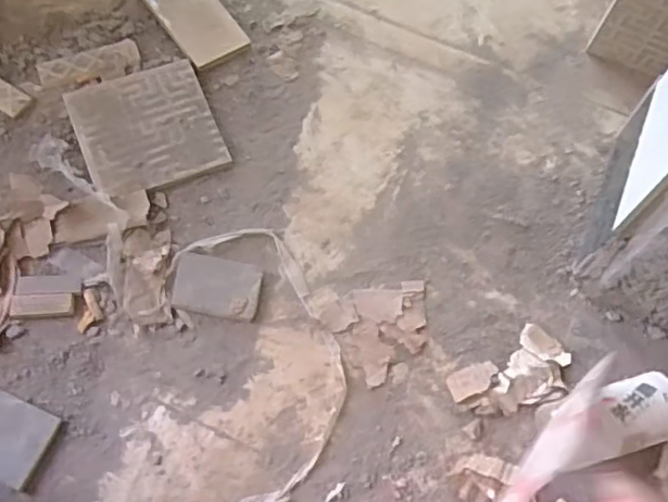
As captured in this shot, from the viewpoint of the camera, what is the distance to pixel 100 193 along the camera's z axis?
638 mm

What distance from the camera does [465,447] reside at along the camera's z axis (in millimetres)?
594

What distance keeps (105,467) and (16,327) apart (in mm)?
154

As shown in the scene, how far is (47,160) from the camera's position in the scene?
0.668m

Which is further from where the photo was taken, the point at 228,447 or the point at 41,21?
the point at 41,21

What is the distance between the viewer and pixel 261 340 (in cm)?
62.0

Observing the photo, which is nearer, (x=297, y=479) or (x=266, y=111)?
(x=297, y=479)

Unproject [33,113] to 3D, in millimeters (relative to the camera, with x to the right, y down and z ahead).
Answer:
(-313, -143, 686)

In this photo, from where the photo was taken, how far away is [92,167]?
25.92 inches

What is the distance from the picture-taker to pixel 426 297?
647 millimetres

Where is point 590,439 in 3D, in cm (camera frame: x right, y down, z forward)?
(21.8, 16.0, 55.7)

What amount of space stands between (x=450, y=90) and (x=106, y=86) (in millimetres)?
371

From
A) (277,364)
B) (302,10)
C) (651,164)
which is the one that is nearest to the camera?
(651,164)

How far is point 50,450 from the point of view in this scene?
0.567 m

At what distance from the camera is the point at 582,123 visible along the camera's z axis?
734mm

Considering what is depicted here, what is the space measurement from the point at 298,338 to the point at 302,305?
0.033m

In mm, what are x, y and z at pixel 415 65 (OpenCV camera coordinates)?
(92, -209, 748)

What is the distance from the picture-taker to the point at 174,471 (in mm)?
571

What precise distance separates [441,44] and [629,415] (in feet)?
1.470

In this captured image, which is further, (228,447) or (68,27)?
(68,27)

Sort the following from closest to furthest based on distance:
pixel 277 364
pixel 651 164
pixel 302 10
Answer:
1. pixel 651 164
2. pixel 277 364
3. pixel 302 10

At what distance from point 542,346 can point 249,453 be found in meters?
0.291

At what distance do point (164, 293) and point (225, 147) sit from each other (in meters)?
0.167
